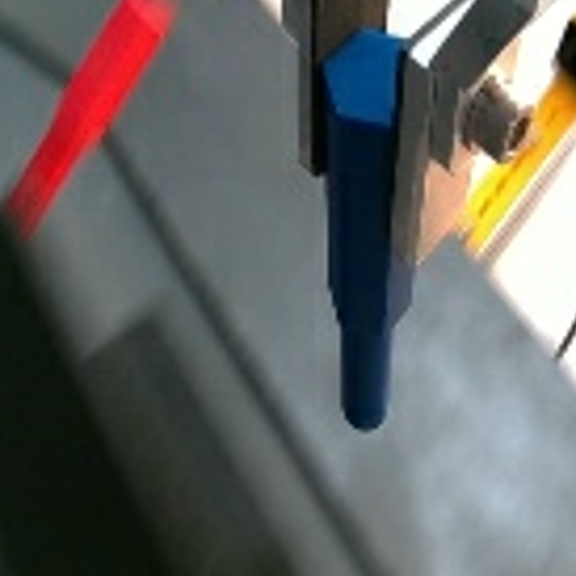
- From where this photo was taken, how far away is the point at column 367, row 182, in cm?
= 13.3
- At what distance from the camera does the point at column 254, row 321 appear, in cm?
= 43.7
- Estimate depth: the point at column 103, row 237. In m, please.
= 0.385
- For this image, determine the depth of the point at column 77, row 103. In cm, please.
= 28.8
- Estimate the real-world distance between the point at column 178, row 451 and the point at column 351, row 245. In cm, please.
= 11.9
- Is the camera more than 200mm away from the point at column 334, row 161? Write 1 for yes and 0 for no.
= 0
